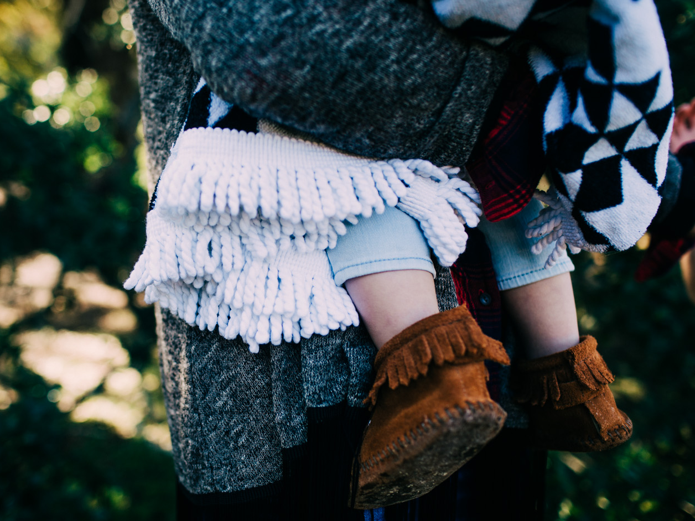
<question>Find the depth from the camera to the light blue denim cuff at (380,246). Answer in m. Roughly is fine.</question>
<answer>0.37m</answer>
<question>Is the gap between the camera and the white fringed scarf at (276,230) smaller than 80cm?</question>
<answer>Yep</answer>
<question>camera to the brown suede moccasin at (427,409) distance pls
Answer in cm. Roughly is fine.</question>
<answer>34cm</answer>
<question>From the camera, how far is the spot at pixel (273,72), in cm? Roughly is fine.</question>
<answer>32cm</answer>
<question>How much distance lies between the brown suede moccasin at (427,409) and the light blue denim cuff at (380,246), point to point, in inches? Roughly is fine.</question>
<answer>4in</answer>
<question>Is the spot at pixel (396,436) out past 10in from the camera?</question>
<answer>Yep</answer>
